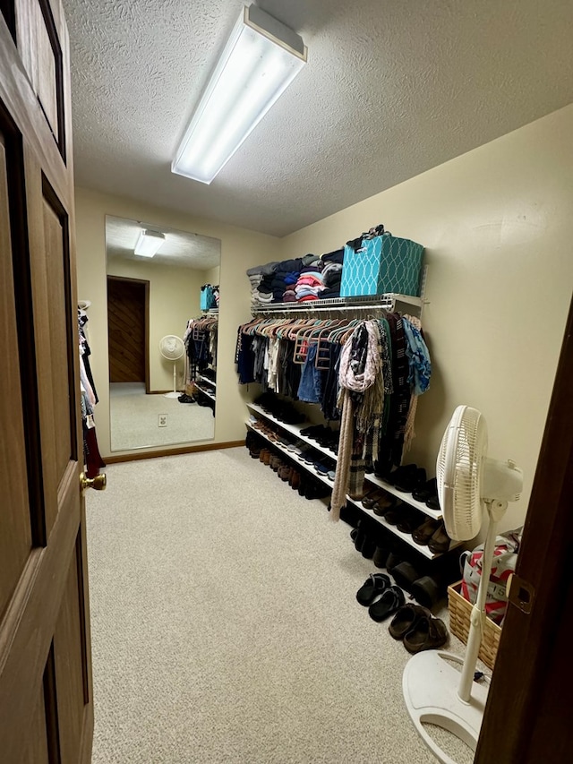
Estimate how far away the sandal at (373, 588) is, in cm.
172.2
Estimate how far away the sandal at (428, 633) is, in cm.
146.4
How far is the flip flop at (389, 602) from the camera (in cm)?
162.6
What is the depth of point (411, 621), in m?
1.532
